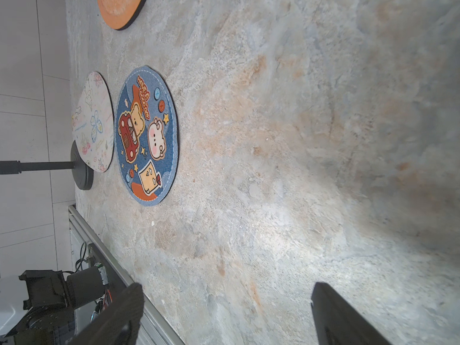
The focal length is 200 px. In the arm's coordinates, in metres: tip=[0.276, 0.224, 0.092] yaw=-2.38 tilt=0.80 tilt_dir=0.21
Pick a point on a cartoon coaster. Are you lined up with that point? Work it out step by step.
Cartoon coaster: pixel (145, 121)
Spot straight below the gripper: (297, 237)
Gap right in the image ≈ -0.222 m
Gap up in the image ≈ 0.104 m
Image right, in the arm's axes = (cos(yaw), sin(yaw)) = (cos(-2.38), sin(-2.38)) = (-0.724, -0.690)
Image up, in the arm's axes = (-sin(yaw), cos(yaw)) = (0.690, -0.724)
Move = gap right · image right + gap up · image up = -0.222 · (-0.724, -0.690) + 0.104 · (0.690, -0.724) = (0.232, 0.078) m
New position = tip + move = (0.276, 0.224) + (0.232, 0.078) = (0.508, 0.302) m
Length of the move = √(0.232² + 0.078²) = 0.245 m
Lined up (within 0.02 m)? 0.245 ≥ 0.02, so no
